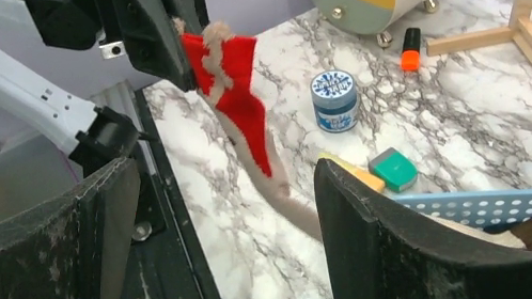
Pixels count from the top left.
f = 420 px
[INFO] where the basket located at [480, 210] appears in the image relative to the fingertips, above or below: below
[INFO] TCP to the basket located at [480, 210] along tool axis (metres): 0.12
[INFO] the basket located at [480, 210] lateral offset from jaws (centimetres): right 25
